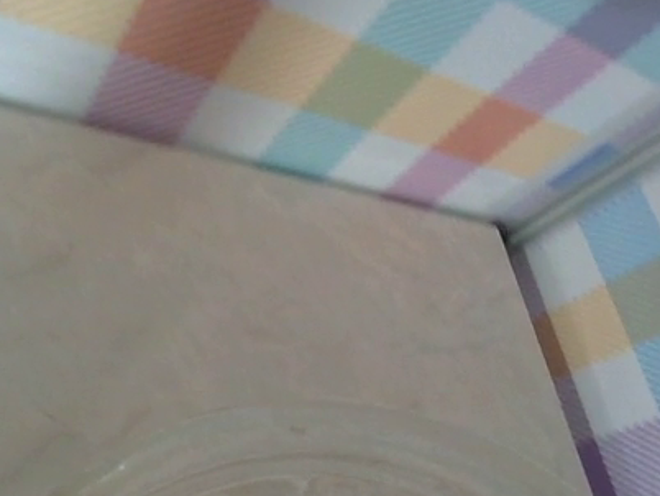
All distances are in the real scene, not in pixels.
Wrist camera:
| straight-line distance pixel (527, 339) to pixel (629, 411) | 14.7 cm. |
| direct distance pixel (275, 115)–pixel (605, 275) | 48.0 cm. |
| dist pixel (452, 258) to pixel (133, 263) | 40.8 cm. |
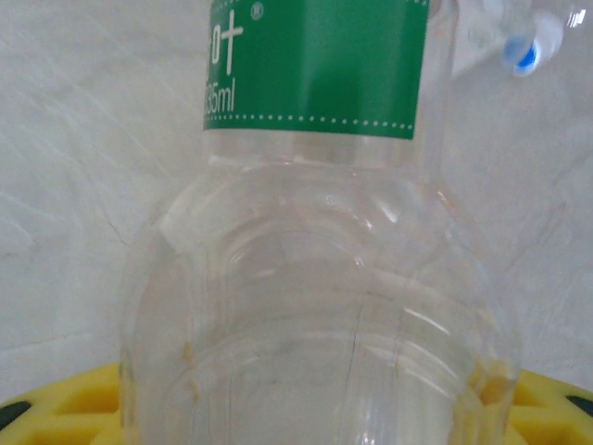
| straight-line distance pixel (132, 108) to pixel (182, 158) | 4.3 cm. |
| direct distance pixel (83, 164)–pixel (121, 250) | 5.6 cm. |
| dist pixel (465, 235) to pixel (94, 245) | 22.9 cm. |
